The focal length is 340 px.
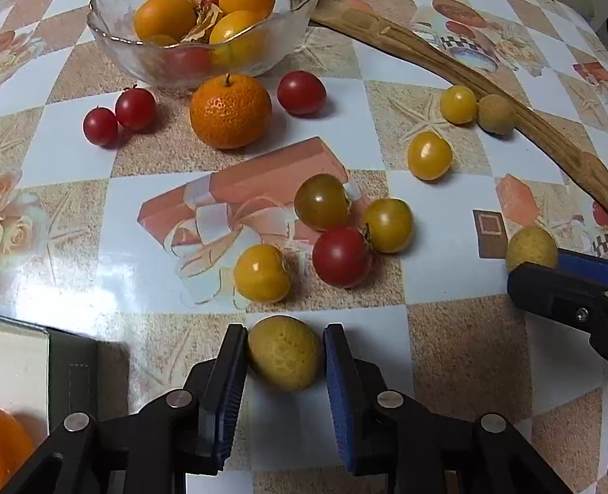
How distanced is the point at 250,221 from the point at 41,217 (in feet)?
0.35

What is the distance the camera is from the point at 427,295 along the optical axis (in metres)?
0.14

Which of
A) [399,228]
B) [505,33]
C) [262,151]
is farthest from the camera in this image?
[505,33]

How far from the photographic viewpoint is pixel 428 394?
127mm

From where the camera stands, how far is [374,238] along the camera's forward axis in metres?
0.14

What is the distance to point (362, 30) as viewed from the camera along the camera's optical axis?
0.19m

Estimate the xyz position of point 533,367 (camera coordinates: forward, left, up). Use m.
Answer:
(0.134, -0.114, -0.059)

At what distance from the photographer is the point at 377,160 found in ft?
0.53

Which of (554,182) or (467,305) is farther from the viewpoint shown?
(554,182)

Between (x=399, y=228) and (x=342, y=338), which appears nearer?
(x=342, y=338)

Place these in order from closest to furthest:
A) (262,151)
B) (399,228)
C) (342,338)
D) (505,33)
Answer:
1. (342,338)
2. (399,228)
3. (262,151)
4. (505,33)

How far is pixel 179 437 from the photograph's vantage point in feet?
0.22

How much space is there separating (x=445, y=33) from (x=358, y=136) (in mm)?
143

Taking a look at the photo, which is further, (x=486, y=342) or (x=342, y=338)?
(x=486, y=342)

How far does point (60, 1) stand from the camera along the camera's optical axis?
19.5 centimetres

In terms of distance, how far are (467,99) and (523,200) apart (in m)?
0.06

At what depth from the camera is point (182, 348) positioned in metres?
0.12

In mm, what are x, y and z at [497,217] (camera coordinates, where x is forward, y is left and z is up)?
(158, -101, 15)

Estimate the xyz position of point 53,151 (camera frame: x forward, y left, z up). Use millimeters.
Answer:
(146, 137, 53)

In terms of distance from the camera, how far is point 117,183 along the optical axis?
14.3cm

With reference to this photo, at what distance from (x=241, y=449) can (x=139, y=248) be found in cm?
9.3

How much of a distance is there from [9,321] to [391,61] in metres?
0.24

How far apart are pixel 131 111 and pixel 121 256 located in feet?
0.23
